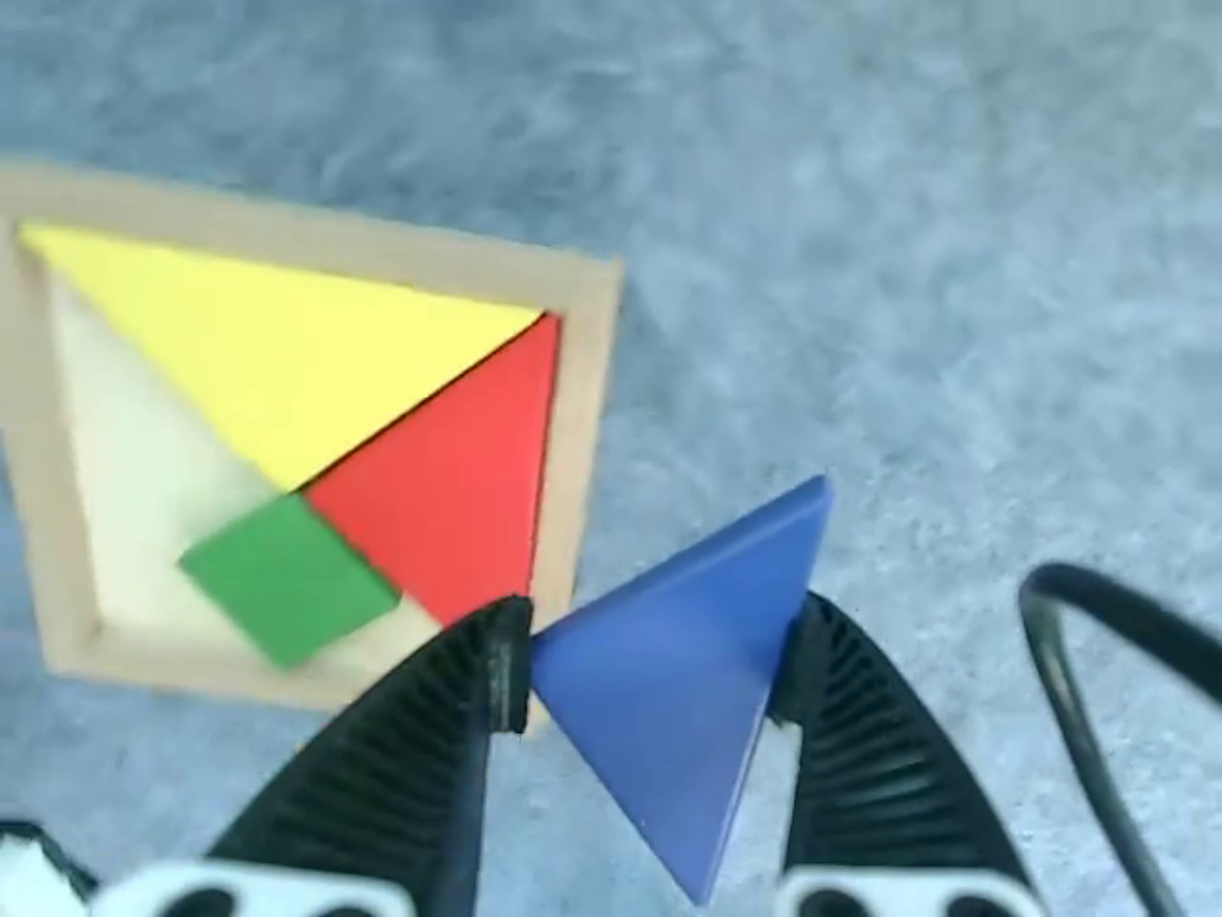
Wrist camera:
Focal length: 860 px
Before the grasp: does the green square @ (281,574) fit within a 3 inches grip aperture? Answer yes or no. yes
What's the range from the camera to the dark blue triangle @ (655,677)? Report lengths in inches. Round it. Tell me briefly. Looks like 5 inches.
